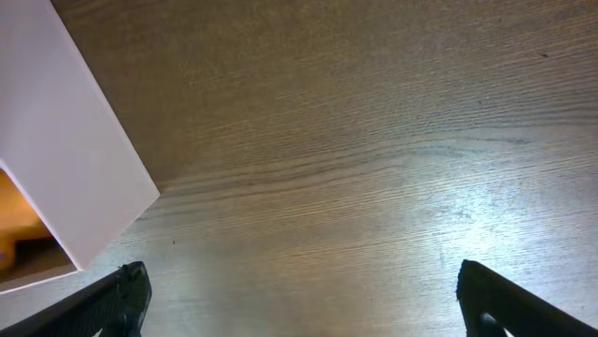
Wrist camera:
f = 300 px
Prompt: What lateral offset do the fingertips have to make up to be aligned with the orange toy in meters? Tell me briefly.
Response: Should be 0.216 metres left.

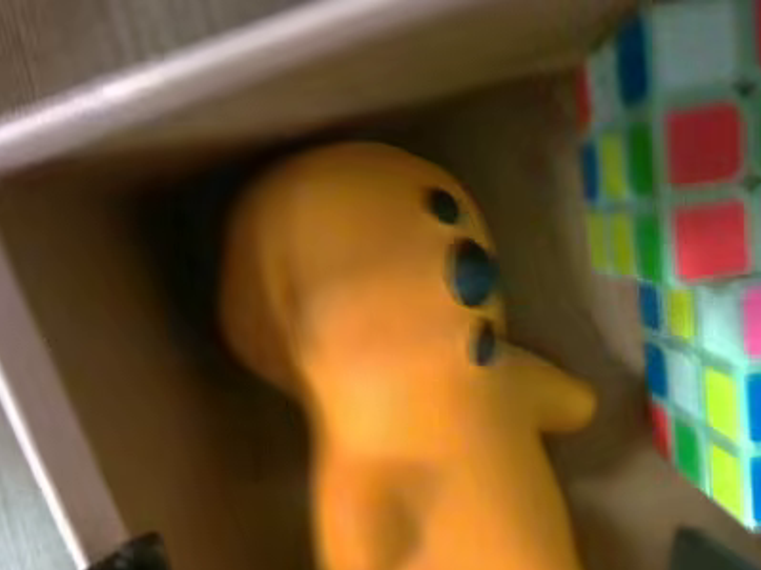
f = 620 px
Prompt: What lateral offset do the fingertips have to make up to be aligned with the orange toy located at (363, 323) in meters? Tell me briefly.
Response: Should be 0.009 metres left.

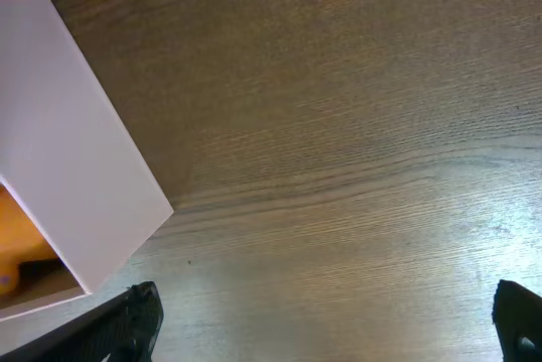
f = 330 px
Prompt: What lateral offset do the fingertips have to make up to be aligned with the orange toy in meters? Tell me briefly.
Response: Should be 0.215 metres left.

